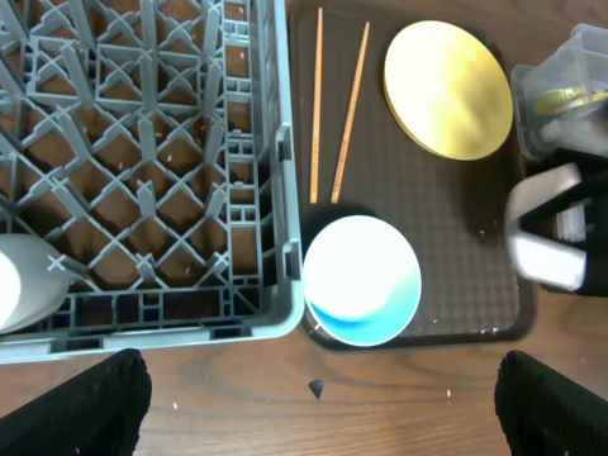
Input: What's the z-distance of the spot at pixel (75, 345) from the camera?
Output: I'd say 0.27m.
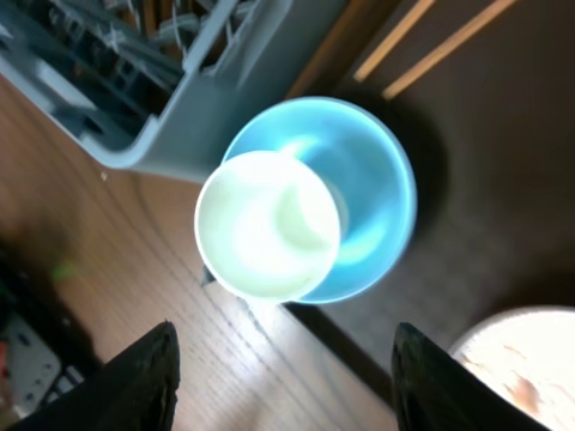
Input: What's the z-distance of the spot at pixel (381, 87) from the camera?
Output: I'd say 0.26m.
